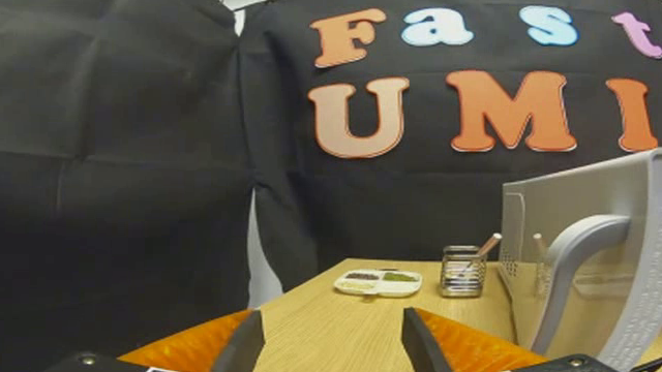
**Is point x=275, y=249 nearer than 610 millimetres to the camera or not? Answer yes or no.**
No.

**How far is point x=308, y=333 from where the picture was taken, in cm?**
I'd estimate 42.1 centimetres.

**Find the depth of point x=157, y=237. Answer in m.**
Roughly 0.808 metres.

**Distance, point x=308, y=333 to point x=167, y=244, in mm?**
Around 600 millimetres, point to point.

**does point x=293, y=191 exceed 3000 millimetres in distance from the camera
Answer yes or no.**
No.

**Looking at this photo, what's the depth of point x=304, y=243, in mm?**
I'd estimate 1226 millimetres.

